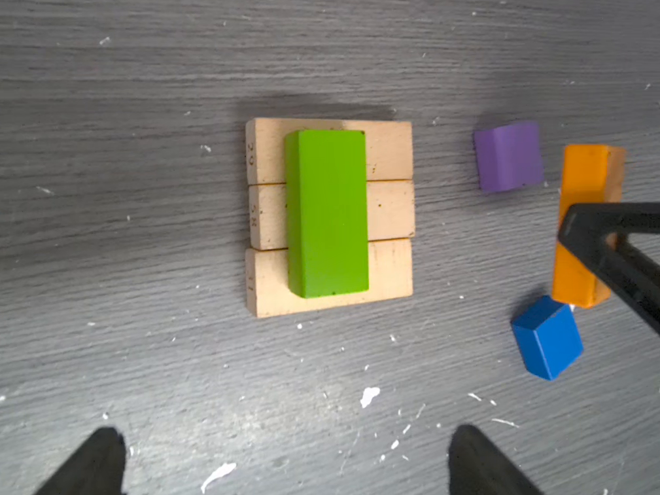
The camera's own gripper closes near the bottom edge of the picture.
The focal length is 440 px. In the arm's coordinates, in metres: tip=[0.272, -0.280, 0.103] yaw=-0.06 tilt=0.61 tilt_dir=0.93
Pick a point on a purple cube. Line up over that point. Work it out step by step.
Purple cube: at (508, 156)
Going straight down, the gripper lands at: (193, 345)
Gap right in the image ≈ 0.153 m
Gap up in the image ≈ 0.076 m
Image right, in the arm's axes = (cos(yaw), sin(yaw)) = (cos(-0.06), sin(-0.06)) = (0.998, -0.060)
Image up, in the arm's axes = (-sin(yaw), cos(yaw)) = (0.060, 0.998)
Move = gap right * image right + gap up * image up = 0.153 * (0.998, -0.060) + 0.076 * (0.060, 0.998) = (0.157, 0.067) m
Target = tip + move = (0.272, -0.280) + (0.157, 0.067) = (0.429, -0.213) m
Length of the move = sqrt(0.157^2 + 0.067^2) = 0.171 m
Lined up before moving (within 0.02 m)? 0.171 >= 0.02, so no
